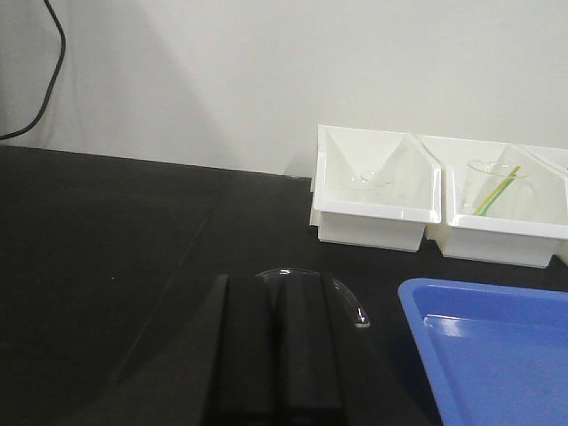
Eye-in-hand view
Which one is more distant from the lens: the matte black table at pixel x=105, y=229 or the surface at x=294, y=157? Farther: the surface at x=294, y=157
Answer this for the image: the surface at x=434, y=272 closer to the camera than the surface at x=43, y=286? No.
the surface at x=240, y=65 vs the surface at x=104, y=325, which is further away That's the surface at x=240, y=65.
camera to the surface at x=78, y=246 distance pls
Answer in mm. Its depth is about 521 mm.
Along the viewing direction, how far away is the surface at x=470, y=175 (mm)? Approximately 630 mm.
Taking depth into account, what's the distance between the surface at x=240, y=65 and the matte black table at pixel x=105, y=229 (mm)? Close to 377 mm.
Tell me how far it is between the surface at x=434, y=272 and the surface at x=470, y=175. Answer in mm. About 178 mm, straight-line.
